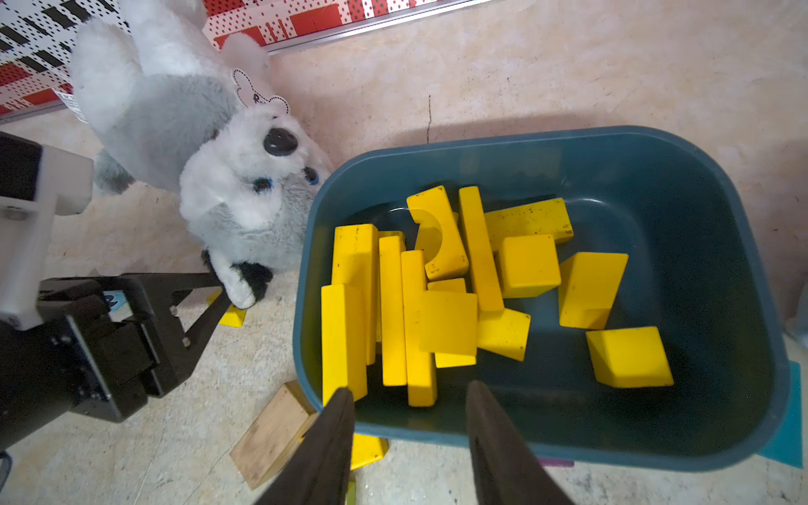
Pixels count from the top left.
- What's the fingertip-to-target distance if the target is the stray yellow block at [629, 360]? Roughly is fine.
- 148 millimetres
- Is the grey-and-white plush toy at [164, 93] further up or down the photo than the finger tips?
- up
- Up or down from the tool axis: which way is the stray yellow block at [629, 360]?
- down
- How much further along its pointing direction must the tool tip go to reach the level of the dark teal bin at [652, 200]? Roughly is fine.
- 123 millimetres
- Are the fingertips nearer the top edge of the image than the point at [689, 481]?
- yes
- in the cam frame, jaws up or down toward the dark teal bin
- up
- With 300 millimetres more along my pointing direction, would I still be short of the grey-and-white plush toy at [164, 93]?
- no
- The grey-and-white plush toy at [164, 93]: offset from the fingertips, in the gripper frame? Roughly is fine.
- left: 176 millimetres, up: 90 millimetres, forward: 163 millimetres
